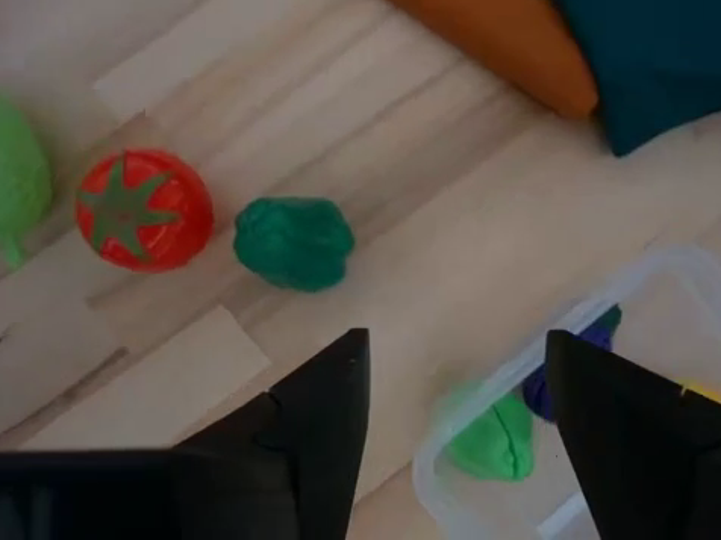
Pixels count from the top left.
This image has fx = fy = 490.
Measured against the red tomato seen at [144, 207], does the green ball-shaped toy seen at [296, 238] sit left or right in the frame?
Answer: right
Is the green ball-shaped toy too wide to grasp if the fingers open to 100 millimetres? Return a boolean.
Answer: false
